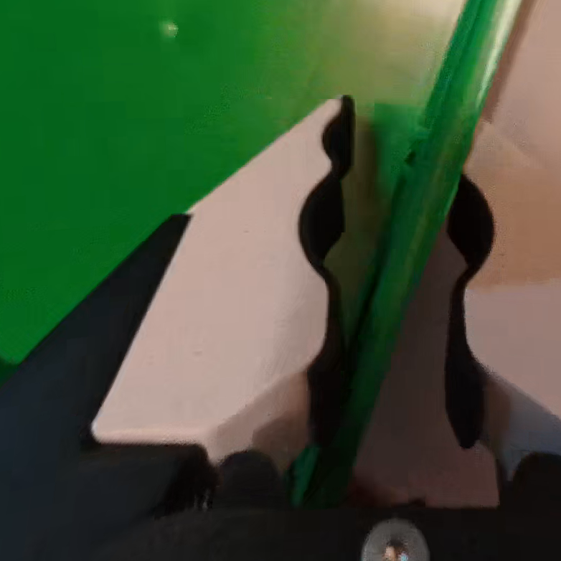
Operator: I'd like the distance from the camera to the point at <439, 262>. Measure in inches. Just the number.
Robot: 7.1
Operator: i need the depth for the point at <543, 331>
Measure in inches. Just the number.
Robot: 2.8
Operator: Distance from camera: which is greater, the point at <134, 220> or the point at <359, 215>?
Robot: point at <134, 220>
Operator: Pick the nearer of the point at <392, 31> and the point at <229, 300>.
Robot: point at <229, 300>
Operator: I'd like the distance from the camera to the point at <473, 211>. Measure in inches. Just the number.
Robot: 3.7
Operator: how far the point at <134, 220> from the point at <473, 211>
Measure in inches. Just the number.
Robot: 5.6
Operator: Length of the straight line joining the point at <543, 331> and the point at <359, 215> in inches? Just the number.
Robot: 4.5
